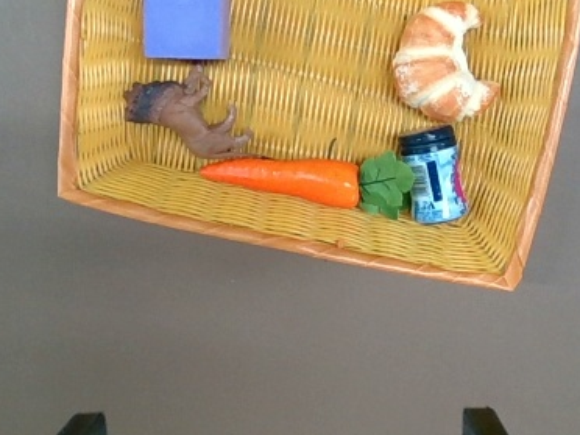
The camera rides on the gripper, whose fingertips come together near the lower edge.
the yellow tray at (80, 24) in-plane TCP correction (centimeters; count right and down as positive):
(-17.8, -15.9)
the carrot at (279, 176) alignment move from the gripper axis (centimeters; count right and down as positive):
(-2.7, -3.7)
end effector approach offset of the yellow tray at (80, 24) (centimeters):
32.3
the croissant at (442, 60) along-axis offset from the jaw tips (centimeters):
33.6
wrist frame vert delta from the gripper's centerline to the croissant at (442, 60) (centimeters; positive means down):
-13.3
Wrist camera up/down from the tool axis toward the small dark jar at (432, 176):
up
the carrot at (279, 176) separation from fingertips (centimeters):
36.7
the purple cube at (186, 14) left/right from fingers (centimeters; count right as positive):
-9.5
